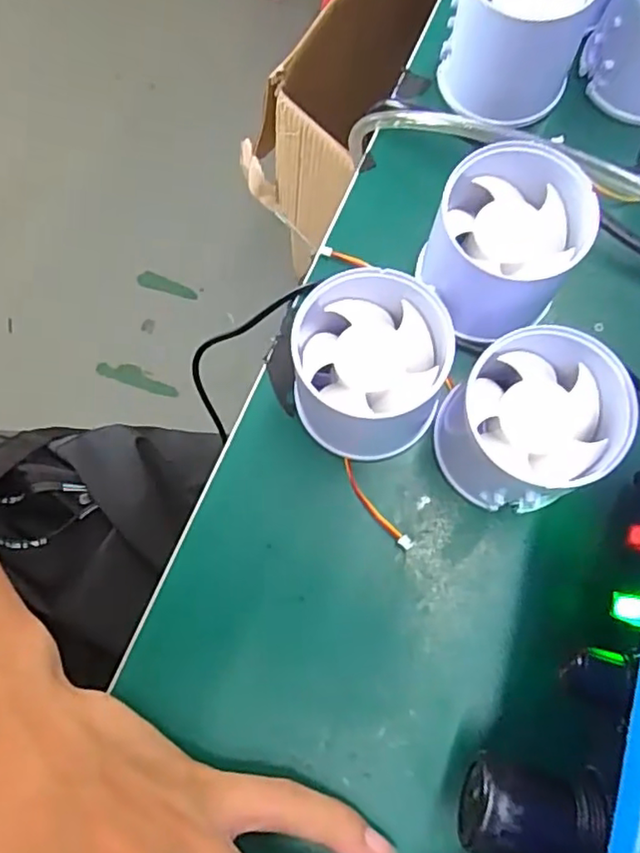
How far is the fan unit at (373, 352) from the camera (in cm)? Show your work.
Opposite edges: (372, 267), (372, 461)
True size: about 6.9 cm
Size in pixels = 461 - 267 = 194 px
Focal length: about 620 px
Depth = focal length * true size / size in pixels = 620 * 6.9 / 194 = 22.1 cm
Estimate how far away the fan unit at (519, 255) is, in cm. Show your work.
Opposite edges: (578, 166), (457, 337)
True size: about 7.6 cm
Size in pixels = sqrt((578 - 457)^2 + (337 - 166)^2) = 209 px
Depth = focal length * true size / size in pixels = 620 * 7.6 / 209 = 22.5 cm
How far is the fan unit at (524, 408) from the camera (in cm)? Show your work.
Opposite edges: (435, 418), (639, 418)
True size: about 7.1 cm
Size in pixels = 639 - 435 = 204 px
Depth = focal length * true size / size in pixels = 620 * 7.1 / 204 = 21.6 cm
